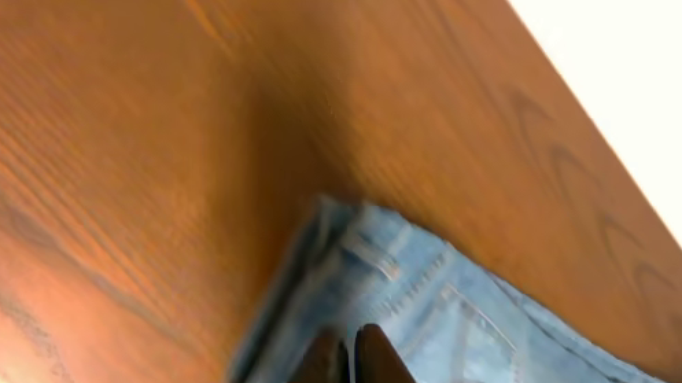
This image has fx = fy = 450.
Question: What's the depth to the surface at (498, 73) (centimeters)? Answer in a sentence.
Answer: The z-distance from the camera to the surface at (498, 73) is 53 centimeters.

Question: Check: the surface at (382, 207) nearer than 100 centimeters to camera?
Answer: yep

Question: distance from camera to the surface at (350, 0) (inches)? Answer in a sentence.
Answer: The distance from the camera to the surface at (350, 0) is 18 inches.

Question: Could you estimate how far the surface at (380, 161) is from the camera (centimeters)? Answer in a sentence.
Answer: Measured from the camera, the surface at (380, 161) is 43 centimeters away.

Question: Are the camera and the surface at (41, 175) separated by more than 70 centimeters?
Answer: nope

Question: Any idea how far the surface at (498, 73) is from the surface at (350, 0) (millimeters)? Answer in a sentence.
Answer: Measured in 3D, the distance from the surface at (498, 73) to the surface at (350, 0) is 204 millimeters.

